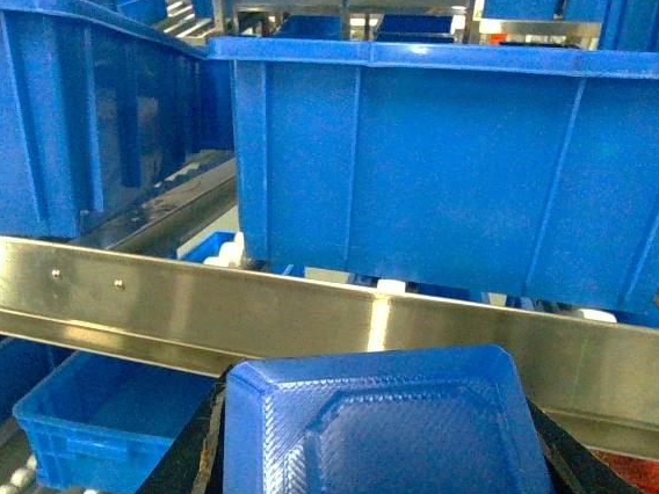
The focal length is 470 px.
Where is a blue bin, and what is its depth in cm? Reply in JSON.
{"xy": [520, 180], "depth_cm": 32.0}
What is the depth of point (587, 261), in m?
0.34
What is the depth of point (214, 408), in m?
0.08
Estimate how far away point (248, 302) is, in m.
0.34
